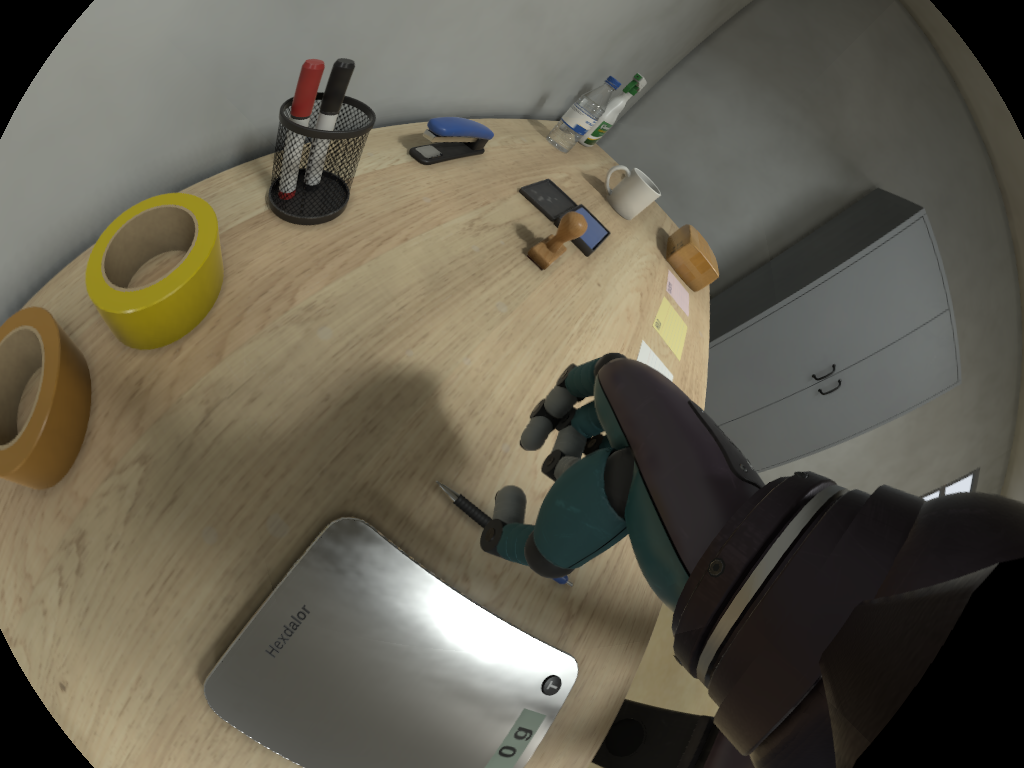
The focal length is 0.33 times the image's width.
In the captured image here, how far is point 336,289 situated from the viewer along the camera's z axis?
0.241 meters

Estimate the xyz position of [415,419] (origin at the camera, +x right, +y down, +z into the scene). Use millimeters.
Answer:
(-69, 26, 239)

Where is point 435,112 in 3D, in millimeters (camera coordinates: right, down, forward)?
(-126, -447, 429)

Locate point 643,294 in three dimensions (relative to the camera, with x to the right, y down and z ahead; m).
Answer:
(0.220, -0.149, 0.530)

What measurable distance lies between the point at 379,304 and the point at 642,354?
0.343m

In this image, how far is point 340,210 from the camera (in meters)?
0.260

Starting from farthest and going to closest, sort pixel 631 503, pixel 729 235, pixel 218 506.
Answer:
pixel 729 235 → pixel 218 506 → pixel 631 503

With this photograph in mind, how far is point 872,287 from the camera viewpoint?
2.421ft

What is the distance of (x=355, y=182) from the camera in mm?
294

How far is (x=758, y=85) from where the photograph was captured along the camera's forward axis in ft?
2.595

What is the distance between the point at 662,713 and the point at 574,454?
17.39 inches

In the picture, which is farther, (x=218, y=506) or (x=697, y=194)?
(x=697, y=194)

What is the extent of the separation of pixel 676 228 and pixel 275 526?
114.2 cm

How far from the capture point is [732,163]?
110.9cm

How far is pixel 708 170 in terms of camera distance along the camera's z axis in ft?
3.915

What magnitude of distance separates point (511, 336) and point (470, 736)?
335 mm

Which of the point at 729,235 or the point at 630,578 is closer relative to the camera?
the point at 630,578

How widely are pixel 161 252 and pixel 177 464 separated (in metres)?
0.175

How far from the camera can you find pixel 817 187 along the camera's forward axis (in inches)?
36.58

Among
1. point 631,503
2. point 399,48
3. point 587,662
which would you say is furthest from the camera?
point 399,48

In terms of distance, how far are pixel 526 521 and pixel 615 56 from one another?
1.104 meters

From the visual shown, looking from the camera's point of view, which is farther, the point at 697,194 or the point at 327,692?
the point at 697,194

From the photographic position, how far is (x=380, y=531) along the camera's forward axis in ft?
0.635
